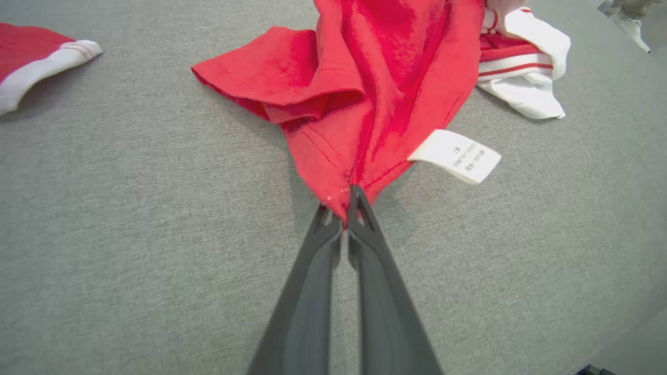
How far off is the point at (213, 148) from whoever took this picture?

I'd estimate 17.8 centimetres.

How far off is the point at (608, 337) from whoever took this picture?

I'd estimate 18.2 centimetres.

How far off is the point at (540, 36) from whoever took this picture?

I'd estimate 21.7 centimetres.

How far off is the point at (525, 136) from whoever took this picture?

I'd estimate 22.7 centimetres.

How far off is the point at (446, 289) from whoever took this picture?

I'd estimate 16.7 centimetres.

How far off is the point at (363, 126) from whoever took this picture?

I'd estimate 14.4 centimetres.

